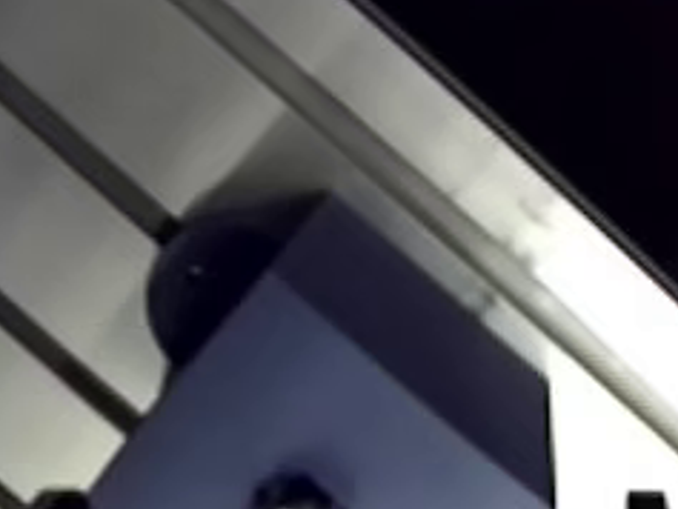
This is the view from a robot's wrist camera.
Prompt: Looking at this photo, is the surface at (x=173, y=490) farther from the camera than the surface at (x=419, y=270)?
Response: No.

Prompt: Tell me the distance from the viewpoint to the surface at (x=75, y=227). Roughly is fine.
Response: Approximately 28 cm.

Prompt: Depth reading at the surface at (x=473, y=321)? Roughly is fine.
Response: Approximately 27 cm.

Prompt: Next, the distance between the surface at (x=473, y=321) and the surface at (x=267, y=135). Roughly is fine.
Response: Approximately 7 cm.

